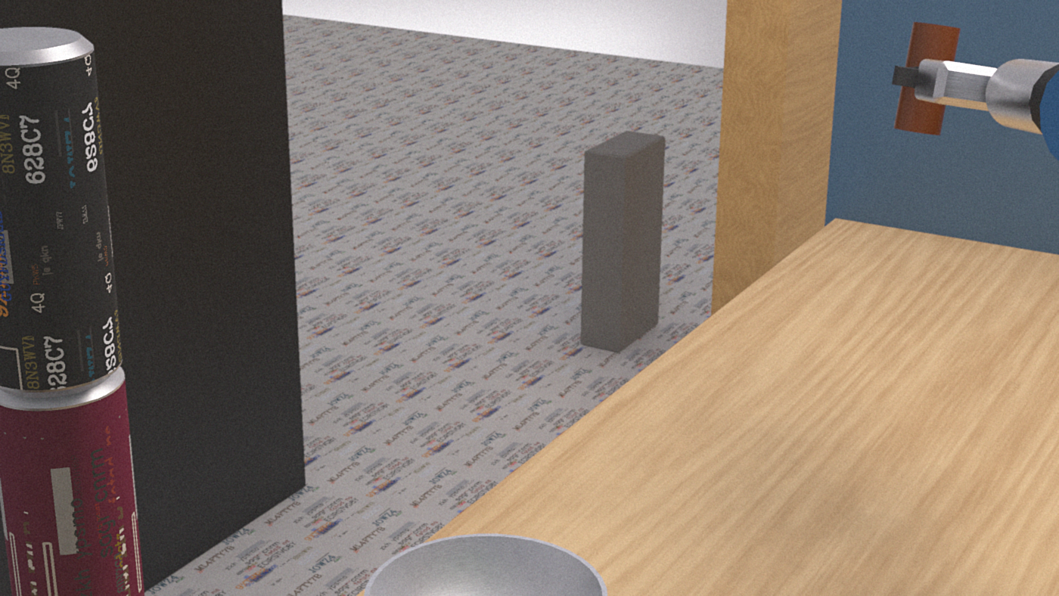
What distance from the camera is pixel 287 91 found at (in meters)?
5.278

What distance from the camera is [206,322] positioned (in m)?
2.319

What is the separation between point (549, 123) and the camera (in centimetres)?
489.7

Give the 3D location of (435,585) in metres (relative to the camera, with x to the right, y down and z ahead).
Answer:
(-0.058, 0.176, 0.965)

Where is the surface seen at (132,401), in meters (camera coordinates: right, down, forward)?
(-0.556, 0.145, 2.208)

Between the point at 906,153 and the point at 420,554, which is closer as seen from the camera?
the point at 420,554

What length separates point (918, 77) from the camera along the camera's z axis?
39.20 inches

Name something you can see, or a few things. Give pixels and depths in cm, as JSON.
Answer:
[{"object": "cylinder", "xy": [920, 49], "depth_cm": 110.6}]

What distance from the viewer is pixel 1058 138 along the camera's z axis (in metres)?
0.832

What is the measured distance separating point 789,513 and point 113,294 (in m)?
0.617

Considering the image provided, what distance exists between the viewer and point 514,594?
0.969 metres

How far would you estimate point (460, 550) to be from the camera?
0.974 m

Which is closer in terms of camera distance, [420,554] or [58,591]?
[58,591]

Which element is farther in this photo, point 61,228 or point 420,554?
point 420,554

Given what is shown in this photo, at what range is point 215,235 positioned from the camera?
7.544 ft

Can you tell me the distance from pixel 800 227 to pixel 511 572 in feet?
4.857

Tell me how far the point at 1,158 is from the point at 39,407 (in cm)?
10.0

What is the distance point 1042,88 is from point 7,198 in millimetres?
575
